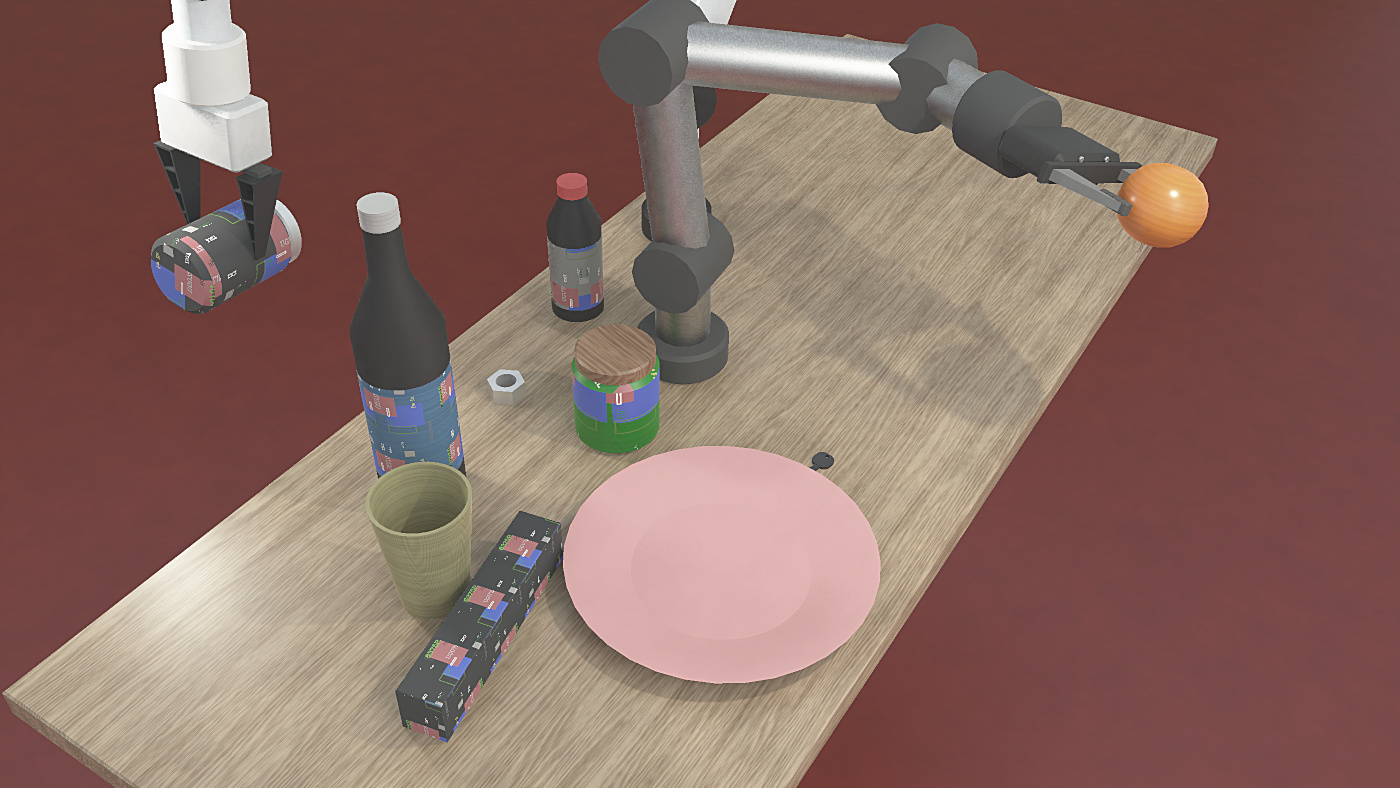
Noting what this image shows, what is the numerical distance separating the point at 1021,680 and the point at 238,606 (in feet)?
3.722

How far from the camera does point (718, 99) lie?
10.070 feet

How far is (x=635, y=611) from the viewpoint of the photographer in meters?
1.047

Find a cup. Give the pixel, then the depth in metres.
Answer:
[426, 556], 0.986 metres

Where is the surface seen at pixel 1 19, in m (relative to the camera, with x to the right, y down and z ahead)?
(-1.795, -0.962, 3.318)

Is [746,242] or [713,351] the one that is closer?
[713,351]

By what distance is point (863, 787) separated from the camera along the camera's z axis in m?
1.665

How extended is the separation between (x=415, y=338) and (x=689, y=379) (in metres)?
0.336

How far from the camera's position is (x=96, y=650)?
101.6 cm

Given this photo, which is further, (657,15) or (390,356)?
(657,15)

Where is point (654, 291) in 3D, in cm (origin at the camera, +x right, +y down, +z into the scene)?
(-4.3, -9.7, 122.0)

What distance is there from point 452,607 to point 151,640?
0.237m

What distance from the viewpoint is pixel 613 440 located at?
1.181m

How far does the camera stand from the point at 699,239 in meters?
1.196

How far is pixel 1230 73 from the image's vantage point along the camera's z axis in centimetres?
322.8

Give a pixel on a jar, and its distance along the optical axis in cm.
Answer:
(220, 257), 119.3 cm

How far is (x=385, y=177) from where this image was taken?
2772 millimetres

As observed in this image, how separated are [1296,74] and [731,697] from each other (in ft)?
9.411

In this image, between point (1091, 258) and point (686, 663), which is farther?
point (1091, 258)
